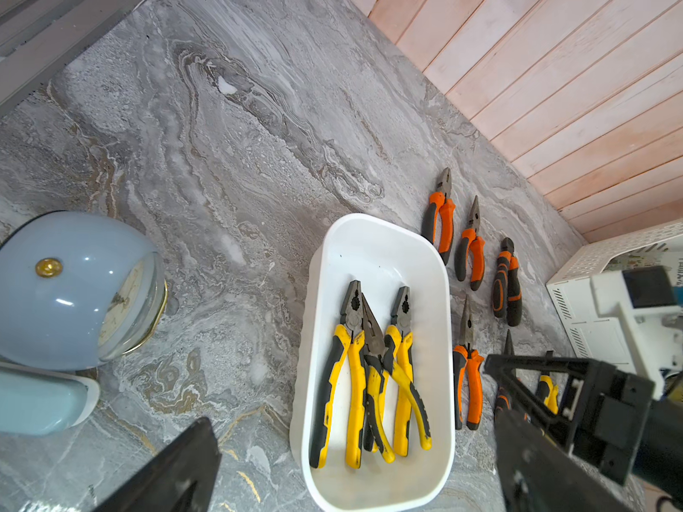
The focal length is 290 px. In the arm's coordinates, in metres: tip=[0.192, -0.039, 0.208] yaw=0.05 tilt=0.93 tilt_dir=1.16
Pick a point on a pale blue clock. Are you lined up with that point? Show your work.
Pale blue clock: at (64, 288)
Where the gripper would land if lowered vertically: (242, 388)
Error right in the image ≈ -0.109 m
Error up in the image ≈ 0.051 m
Image right, in the arm's axes = (cos(yaw), sin(yaw)) = (cos(0.05), sin(0.05)) = (0.999, 0.050)
Image up, in the arm's axes = (-sin(yaw), cos(yaw)) = (-0.050, 0.999)
Move = error right × image right + error up × image up = -0.109 × (0.999, 0.050) + 0.051 × (-0.050, 0.999) = (-0.111, 0.045) m
Target = tip + move = (0.192, -0.039) + (-0.111, 0.045) = (0.081, 0.006) m
Length of the move = √((-0.111)² + 0.045²) = 0.120 m
Lined up (within 0.02 m)? 0.120 ≥ 0.02, so no
